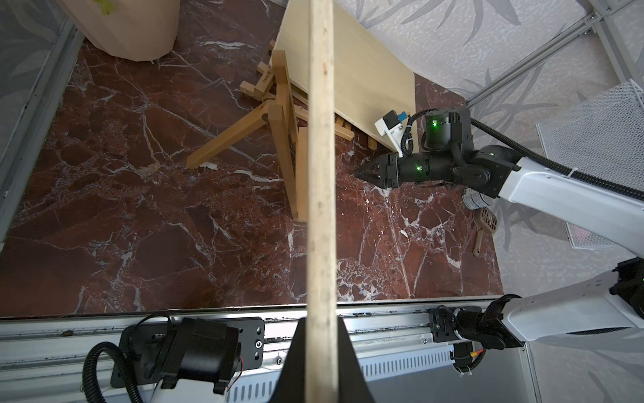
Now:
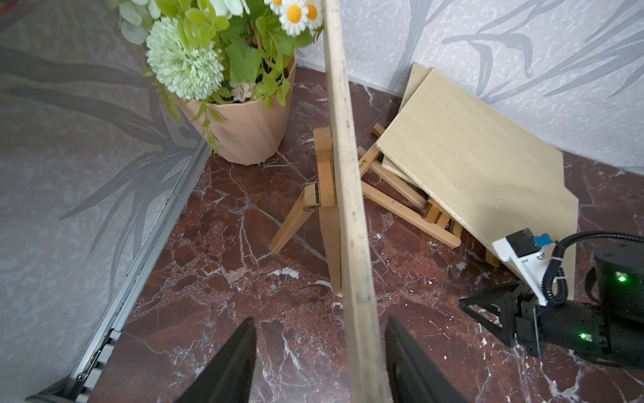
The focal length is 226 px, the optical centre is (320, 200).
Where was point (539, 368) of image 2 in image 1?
[399, 212]
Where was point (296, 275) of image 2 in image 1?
[215, 167]
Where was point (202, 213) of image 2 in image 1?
[88, 110]
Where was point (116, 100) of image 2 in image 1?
out of view
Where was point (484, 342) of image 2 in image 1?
[367, 201]
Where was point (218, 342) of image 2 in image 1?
[142, 230]
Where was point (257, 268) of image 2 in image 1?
[171, 163]
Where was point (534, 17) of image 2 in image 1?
out of view
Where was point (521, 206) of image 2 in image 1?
[387, 106]
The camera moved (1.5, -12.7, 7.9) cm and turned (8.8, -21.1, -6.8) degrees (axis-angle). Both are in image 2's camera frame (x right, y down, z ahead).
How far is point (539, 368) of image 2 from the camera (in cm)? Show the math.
In image 1: (399, 212)
Lens distortion: small, but non-square pixels can throw off triangulation
Estimated depth ≈ 40.1 cm
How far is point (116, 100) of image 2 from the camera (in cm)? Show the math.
In image 1: out of view, so can't triangulate
Estimated depth ≈ 31.1 cm
